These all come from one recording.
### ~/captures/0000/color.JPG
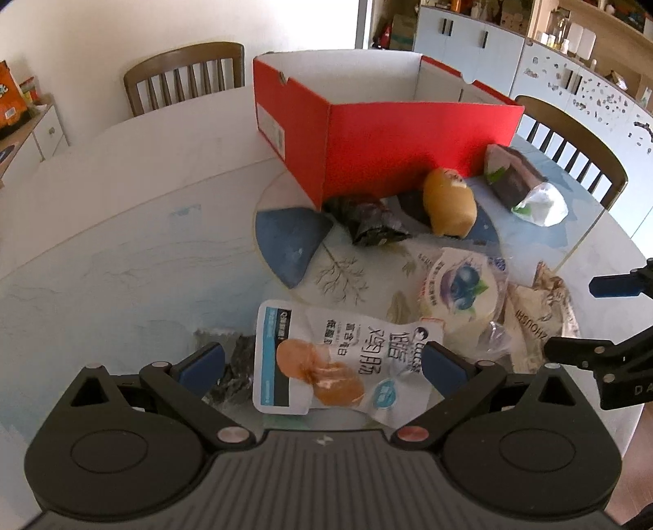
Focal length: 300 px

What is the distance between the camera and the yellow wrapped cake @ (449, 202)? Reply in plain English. Approximately 247 millimetres.
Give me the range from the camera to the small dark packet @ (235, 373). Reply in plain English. Looks like 173 millimetres.
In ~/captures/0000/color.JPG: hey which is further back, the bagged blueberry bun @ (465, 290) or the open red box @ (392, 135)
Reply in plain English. The open red box, I'd say.
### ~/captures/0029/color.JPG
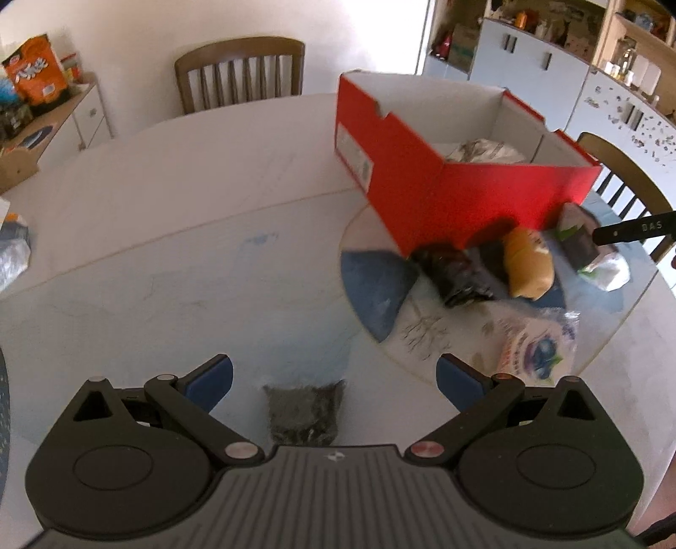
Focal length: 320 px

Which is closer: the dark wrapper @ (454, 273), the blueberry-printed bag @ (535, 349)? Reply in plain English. The blueberry-printed bag is in front.
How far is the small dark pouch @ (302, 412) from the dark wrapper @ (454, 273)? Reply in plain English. Estimated: 156 millimetres.
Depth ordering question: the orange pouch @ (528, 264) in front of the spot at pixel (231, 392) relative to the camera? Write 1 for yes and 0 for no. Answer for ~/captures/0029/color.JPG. 0
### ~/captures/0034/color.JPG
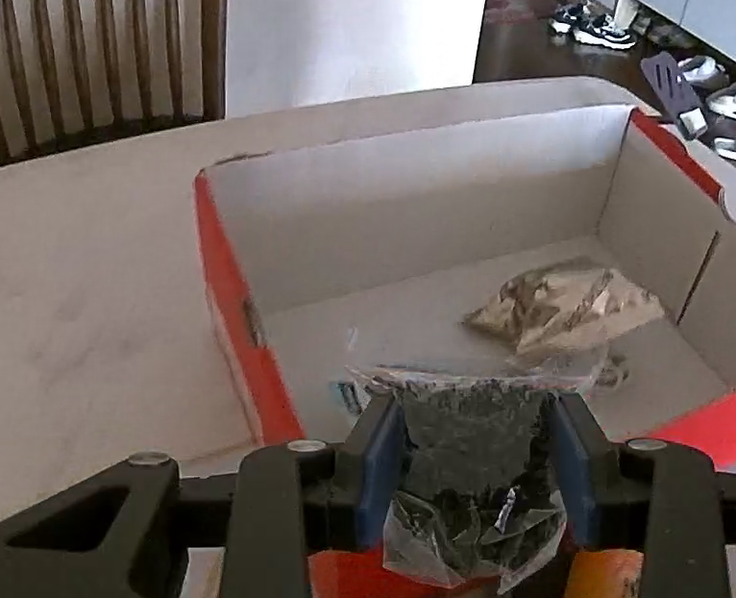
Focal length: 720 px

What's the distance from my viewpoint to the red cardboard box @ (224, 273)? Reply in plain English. 325 millimetres or so.
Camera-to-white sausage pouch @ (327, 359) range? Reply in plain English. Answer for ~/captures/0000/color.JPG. Somewhere near 174 millimetres.
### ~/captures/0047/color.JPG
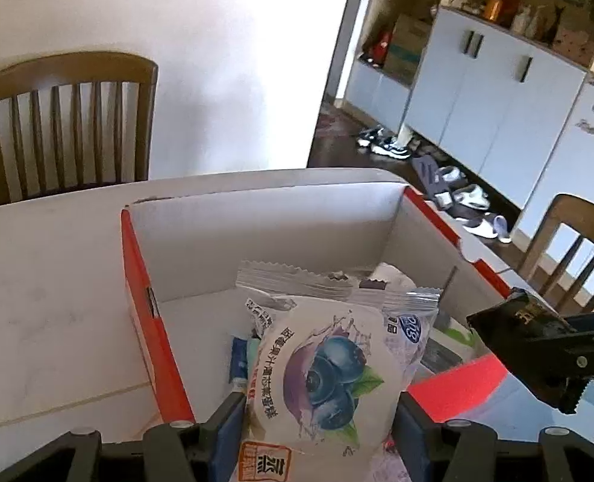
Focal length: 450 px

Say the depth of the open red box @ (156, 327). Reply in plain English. That's 250 millimetres.
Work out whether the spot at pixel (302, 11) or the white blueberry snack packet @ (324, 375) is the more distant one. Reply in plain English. The spot at pixel (302, 11) is further away.
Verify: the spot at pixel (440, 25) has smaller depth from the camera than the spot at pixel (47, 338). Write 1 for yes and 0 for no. 0
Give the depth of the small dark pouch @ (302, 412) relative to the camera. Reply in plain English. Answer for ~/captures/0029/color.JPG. About 182 millimetres from the camera.
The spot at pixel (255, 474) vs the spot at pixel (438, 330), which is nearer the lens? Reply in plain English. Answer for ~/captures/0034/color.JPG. The spot at pixel (255, 474) is in front.
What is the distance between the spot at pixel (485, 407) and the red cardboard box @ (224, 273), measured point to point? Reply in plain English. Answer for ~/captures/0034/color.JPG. I get 208 millimetres.
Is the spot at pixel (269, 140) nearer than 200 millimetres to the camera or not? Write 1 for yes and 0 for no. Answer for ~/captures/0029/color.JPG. 0
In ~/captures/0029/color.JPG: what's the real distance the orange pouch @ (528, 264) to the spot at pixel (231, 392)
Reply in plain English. Estimated: 267 millimetres.
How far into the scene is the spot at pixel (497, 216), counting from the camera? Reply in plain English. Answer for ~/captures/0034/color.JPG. I'd say 455 millimetres.
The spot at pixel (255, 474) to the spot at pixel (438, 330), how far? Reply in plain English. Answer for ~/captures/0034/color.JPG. ~343 millimetres
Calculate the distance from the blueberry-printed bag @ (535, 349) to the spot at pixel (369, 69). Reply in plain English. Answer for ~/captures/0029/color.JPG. They're about 1322 millimetres apart.
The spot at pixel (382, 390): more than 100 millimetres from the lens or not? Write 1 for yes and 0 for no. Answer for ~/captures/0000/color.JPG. 1
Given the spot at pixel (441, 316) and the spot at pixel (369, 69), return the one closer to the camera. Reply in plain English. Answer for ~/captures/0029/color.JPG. Going with the spot at pixel (441, 316).
